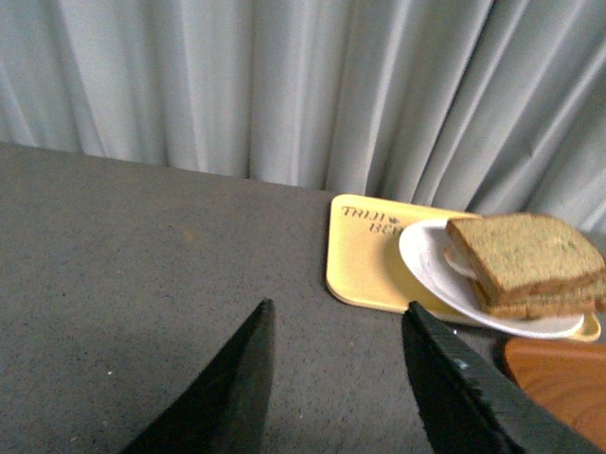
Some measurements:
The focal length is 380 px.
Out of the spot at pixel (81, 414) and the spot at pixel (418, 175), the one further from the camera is the spot at pixel (418, 175).
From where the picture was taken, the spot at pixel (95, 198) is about 526 mm away.
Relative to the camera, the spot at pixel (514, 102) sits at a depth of 492 mm.
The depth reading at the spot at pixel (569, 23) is 429 mm.
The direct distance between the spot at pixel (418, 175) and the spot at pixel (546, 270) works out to 246 mm.
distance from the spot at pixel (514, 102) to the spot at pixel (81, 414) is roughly 578 mm
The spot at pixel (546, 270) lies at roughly 381 mm from the camera.
